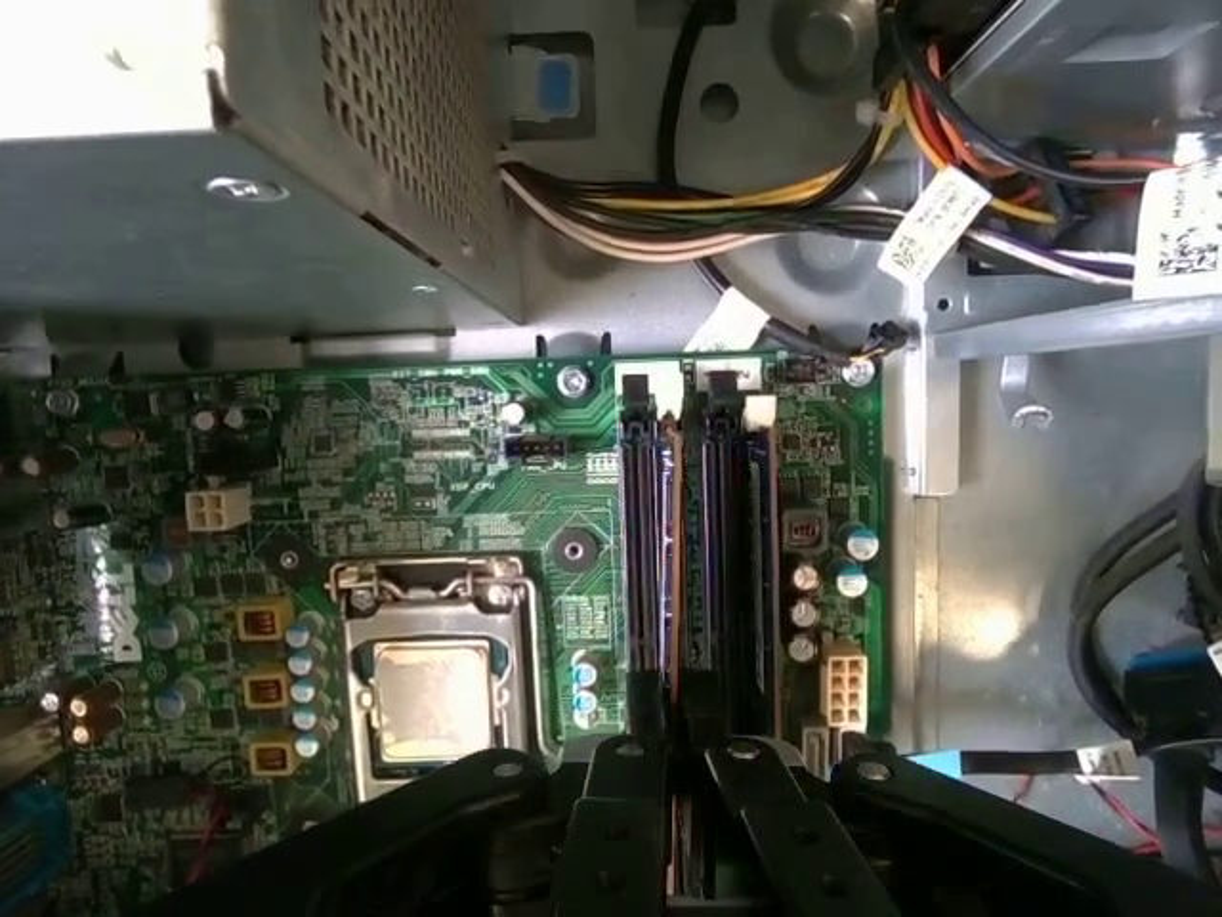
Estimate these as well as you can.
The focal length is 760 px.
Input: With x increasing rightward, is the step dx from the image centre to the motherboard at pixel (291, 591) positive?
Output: no
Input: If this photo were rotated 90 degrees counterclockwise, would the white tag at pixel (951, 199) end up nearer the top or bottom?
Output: top
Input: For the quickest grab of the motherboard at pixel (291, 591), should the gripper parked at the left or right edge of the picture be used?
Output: left
